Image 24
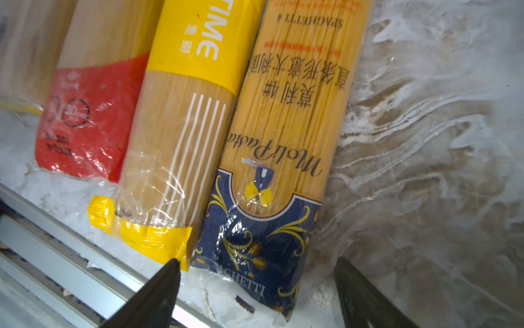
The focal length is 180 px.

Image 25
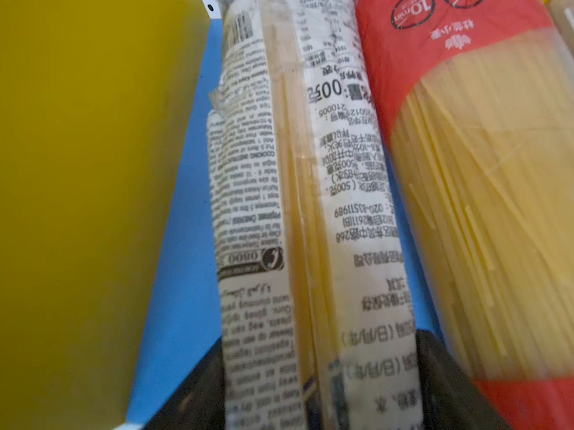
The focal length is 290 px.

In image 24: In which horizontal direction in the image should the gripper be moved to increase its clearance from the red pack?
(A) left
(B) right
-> B
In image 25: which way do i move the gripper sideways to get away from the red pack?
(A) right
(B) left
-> B
